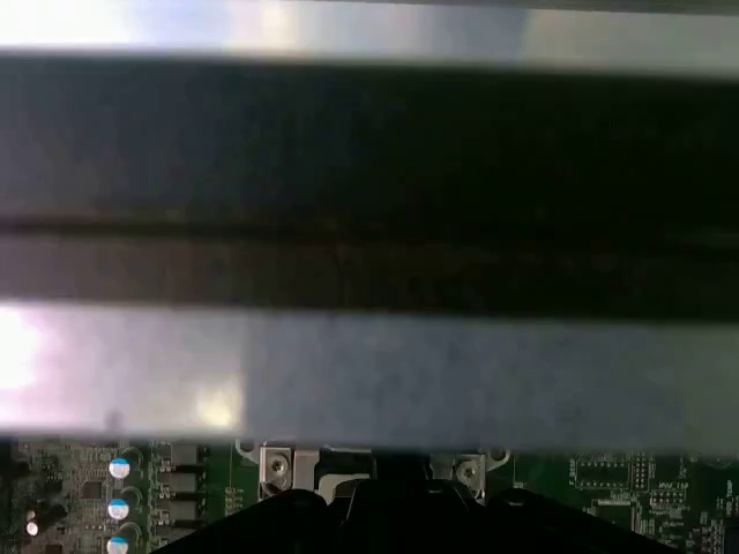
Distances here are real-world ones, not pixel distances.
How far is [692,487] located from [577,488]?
1.72 inches

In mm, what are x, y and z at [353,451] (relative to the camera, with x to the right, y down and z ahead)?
(-5, 62, 166)

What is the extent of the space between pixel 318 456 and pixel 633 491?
12.0cm

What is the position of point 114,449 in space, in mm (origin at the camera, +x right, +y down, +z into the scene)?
(-95, 63, 171)

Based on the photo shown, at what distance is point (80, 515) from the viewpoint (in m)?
0.171

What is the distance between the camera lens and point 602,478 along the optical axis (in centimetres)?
17.2

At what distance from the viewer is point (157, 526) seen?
171 millimetres

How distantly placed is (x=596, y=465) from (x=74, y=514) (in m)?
0.198

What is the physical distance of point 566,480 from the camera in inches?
6.77

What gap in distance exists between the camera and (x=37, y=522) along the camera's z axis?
0.162 m

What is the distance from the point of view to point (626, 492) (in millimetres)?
172

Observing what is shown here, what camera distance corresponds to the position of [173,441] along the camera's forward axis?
0.551 ft

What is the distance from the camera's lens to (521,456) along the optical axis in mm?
172

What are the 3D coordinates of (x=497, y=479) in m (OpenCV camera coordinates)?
(0.049, 0.074, 0.171)

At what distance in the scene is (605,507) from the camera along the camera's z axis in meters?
0.172

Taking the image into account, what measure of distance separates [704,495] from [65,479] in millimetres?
243

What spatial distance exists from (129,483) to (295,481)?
0.064 m
